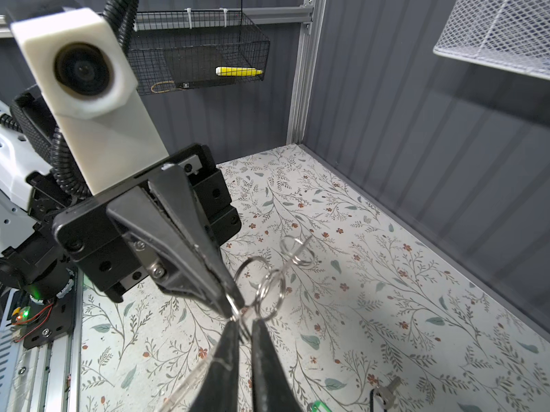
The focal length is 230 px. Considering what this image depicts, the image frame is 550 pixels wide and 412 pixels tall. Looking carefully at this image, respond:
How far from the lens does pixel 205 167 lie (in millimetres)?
165

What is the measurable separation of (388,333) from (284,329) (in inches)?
7.05

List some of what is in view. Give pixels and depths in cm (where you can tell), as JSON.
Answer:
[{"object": "thin metal ring", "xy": [249, 274]}, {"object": "silver key", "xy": [389, 390], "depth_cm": 37.2}]

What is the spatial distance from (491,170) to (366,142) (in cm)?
26.9

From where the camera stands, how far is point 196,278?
0.300ft

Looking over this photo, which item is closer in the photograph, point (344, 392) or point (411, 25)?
point (344, 392)

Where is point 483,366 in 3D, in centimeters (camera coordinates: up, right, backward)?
(-23.5, 32.0, -41.4)

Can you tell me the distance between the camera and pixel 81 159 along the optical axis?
0.109 m

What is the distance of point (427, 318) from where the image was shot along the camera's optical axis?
0.458 metres

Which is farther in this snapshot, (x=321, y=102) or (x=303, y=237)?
(x=321, y=102)

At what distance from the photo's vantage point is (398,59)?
55.1 cm

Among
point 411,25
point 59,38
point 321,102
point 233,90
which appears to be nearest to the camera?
point 59,38

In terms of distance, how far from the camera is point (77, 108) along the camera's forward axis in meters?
0.094

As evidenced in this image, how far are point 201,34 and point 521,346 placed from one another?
863mm

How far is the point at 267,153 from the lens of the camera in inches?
32.67

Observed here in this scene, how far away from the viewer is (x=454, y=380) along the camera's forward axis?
39.5 centimetres

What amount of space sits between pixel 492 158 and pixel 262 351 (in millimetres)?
577

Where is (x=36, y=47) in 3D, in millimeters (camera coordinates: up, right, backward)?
(56, -89, -74)
